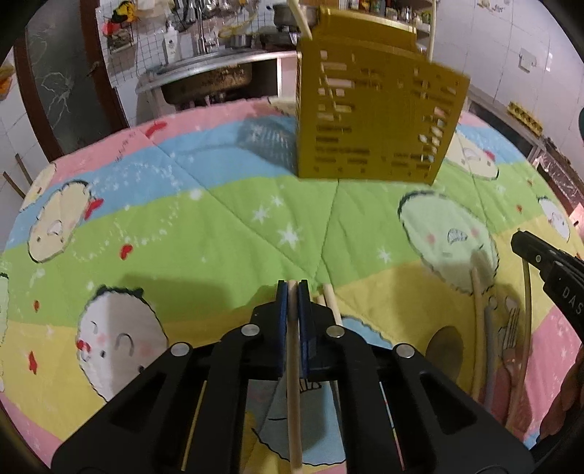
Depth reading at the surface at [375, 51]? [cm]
Roughly 11.3 cm.
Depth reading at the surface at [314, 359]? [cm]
Roughly 6.1 cm.
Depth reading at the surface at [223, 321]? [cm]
Roughly 12.8 cm.
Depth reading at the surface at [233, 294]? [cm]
Roughly 13.8 cm.
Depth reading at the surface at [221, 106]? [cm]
Roughly 29.5 cm.
